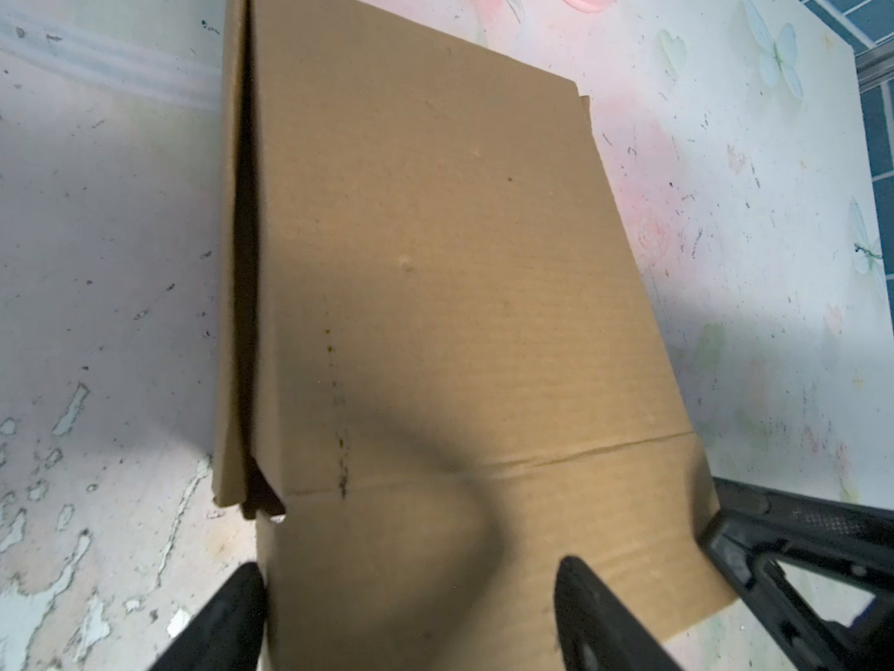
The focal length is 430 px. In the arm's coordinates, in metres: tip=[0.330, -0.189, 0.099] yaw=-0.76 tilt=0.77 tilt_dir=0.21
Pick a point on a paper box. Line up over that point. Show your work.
Paper box: pixel (452, 417)
Where the gripper would land: (404, 579)
Error right in the picture: about 0.018 m
Error up in the picture: about 0.031 m
Picture right, in the arm's axes = (cos(yaw), sin(yaw)) = (cos(-0.76), sin(-0.76)) = (0.725, -0.689)
Picture up, in the arm's axes = (-sin(yaw), cos(yaw)) = (0.689, 0.725)
Move = error right * picture right + error up * picture up = 0.018 * (0.725, -0.689) + 0.031 * (0.689, 0.725) = (0.034, 0.010) m
Target = tip + move = (0.330, -0.189) + (0.034, 0.010) = (0.364, -0.179) m
Length of the move = sqrt(0.034^2 + 0.010^2) = 0.035 m
Lined up already (within 0.02 m)? 0.035 >= 0.02, so no
